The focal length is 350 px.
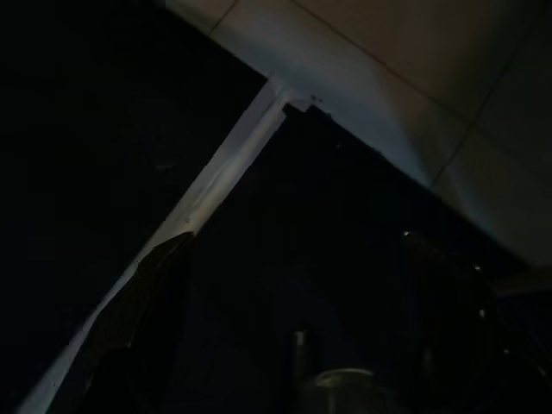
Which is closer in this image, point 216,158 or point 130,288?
point 130,288

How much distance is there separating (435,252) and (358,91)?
0.738m

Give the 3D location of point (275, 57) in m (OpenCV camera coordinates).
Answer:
(-0.012, -0.320, 0.767)

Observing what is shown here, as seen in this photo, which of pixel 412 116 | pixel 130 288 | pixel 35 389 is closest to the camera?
pixel 130 288

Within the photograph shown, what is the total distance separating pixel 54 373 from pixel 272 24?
809 mm

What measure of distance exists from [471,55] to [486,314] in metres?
0.934

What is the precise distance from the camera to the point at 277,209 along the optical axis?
27.41 inches

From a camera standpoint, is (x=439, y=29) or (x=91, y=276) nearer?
(x=91, y=276)

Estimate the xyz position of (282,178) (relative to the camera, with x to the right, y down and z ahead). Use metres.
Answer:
(0.003, -0.050, 0.709)

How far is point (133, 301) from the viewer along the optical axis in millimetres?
76

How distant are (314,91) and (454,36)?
0.384 m

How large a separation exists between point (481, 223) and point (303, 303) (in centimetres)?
42.0

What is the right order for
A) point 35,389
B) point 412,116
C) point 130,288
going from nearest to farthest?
point 130,288 < point 35,389 < point 412,116

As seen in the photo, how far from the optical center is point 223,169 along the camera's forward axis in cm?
69.9

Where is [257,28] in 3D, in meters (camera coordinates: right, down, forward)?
(-0.052, -0.391, 0.779)

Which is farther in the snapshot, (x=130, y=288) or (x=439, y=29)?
(x=439, y=29)

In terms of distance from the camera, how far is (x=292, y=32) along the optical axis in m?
0.787

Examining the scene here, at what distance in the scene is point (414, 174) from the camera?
0.751 meters

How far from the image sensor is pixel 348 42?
0.801m

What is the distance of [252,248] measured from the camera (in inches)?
26.63

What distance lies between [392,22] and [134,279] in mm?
914

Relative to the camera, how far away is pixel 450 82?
0.814m

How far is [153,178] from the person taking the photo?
0.682m
